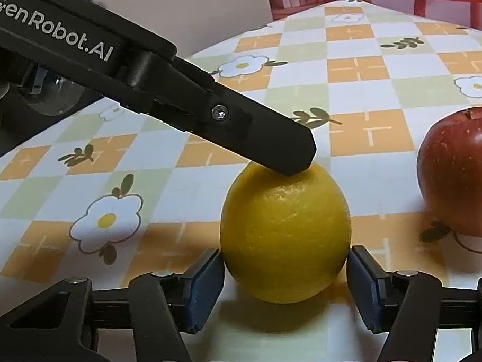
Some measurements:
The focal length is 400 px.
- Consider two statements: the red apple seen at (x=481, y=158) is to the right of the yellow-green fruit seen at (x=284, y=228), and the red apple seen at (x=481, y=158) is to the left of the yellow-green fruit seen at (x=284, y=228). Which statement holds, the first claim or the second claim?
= the first claim
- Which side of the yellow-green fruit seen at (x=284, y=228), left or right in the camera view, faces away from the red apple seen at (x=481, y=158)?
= left
